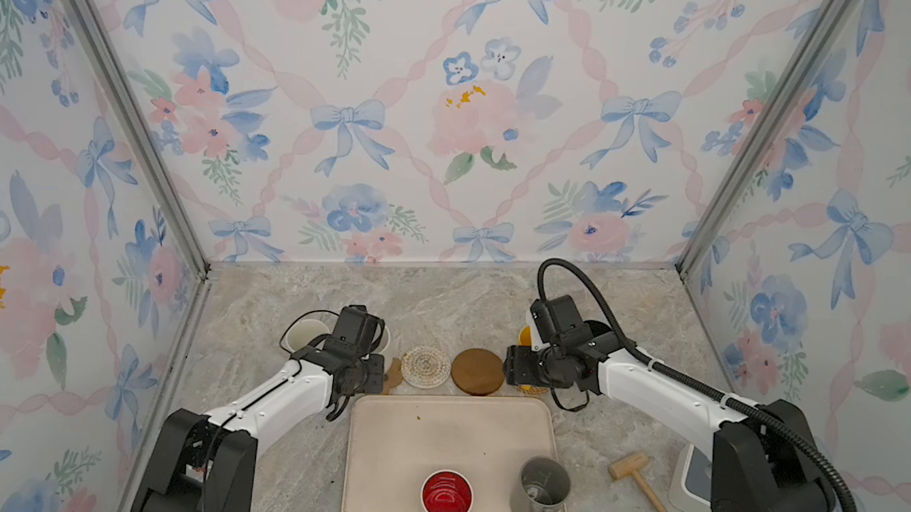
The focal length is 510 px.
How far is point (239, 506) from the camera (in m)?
0.483
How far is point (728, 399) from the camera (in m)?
0.511
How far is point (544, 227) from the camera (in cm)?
118.9
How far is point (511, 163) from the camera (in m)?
1.058
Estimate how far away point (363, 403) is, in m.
0.984
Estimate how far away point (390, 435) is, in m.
0.962
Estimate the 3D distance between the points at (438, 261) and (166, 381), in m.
0.676
